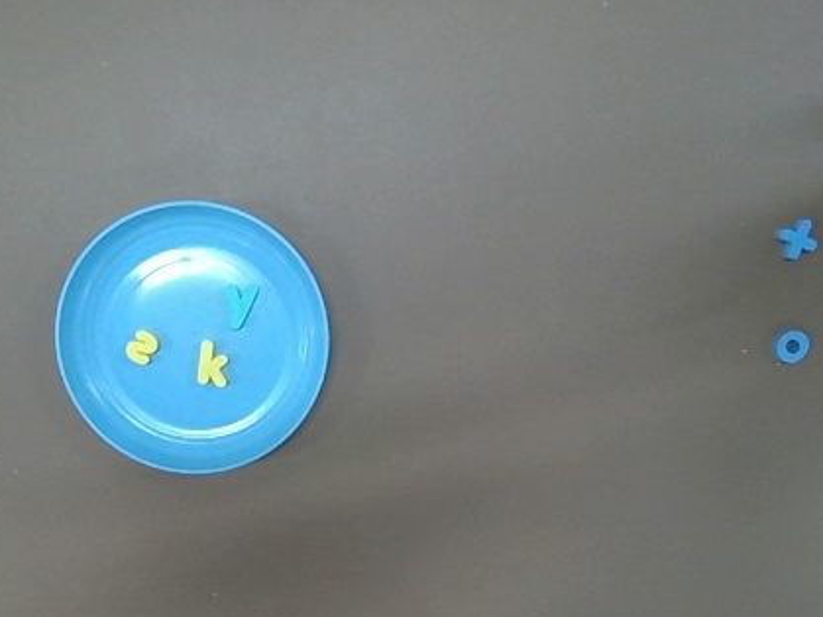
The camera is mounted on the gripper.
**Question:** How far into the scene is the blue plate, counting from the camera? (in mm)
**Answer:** around 556mm

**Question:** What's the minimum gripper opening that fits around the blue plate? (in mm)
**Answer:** around 200mm

